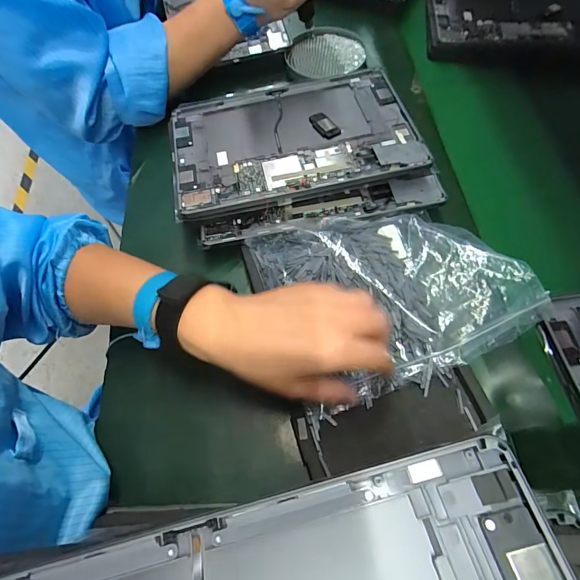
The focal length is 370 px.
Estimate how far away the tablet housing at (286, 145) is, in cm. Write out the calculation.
Edges: (173, 170), (409, 116)
Real size ≈ 26.4 cm
Size in the image = √((409 - 173)² + (170 - 116)²) = 242 px
Distance = focal length × real size / size in the image = 370 × 26.4 / 242 = 40.4 cm
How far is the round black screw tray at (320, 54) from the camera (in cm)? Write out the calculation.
Edges: (284, 56), (365, 50)
Real size ≈ 11.8 cm
Size in the image = √((365 - 284)² + (56 - 50)²) = 81 px
Distance = focal length × real size / size in the image = 370 × 11.8 / 81 = 53.9 cm
